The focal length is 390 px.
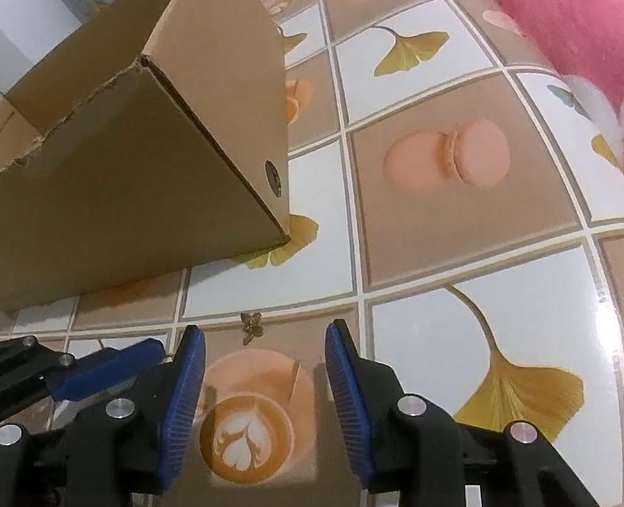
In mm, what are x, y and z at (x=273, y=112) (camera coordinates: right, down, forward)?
(-22, -83, 216)

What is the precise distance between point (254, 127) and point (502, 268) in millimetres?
129

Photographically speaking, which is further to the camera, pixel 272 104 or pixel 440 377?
pixel 272 104

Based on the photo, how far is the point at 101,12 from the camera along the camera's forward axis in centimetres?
25.5

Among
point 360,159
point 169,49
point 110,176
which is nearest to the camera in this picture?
point 169,49

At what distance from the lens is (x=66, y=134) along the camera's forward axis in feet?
0.39

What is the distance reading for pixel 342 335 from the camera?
11.4cm

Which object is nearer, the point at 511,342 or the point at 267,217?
the point at 511,342

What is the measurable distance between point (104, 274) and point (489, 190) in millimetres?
213

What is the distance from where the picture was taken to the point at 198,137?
0.13 metres

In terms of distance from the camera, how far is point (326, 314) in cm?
16.4

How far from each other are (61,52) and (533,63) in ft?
1.28

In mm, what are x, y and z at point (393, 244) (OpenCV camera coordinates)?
(35, -4, 163)

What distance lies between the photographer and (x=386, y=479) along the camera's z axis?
0.07 metres

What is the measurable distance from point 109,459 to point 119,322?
0.17m

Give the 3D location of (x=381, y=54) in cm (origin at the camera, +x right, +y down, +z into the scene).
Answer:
(4.8, -12.7, 22.3)

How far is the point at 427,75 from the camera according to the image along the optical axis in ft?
0.64

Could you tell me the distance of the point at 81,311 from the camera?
22.7cm

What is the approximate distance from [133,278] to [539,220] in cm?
21.6

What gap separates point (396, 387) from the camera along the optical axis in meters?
0.09

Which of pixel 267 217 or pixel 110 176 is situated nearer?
pixel 110 176

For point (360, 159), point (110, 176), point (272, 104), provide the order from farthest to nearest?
point (272, 104)
point (360, 159)
point (110, 176)
